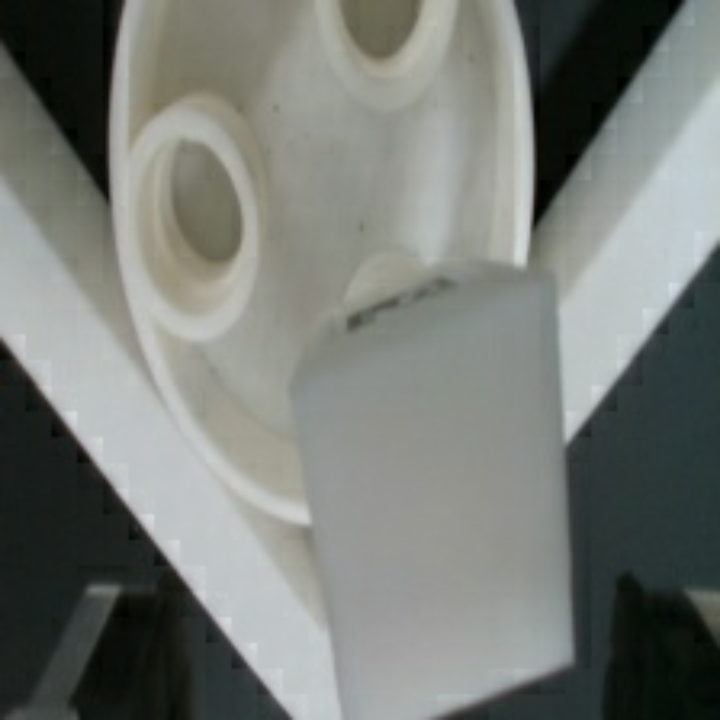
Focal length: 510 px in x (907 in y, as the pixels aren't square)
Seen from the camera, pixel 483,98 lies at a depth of 14 cm.
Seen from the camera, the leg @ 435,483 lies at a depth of 7 cm.
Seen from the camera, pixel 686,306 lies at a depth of 17 cm.
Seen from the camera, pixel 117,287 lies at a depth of 14 cm.
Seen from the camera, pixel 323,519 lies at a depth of 7 cm.
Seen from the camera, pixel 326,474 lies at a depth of 7 cm.
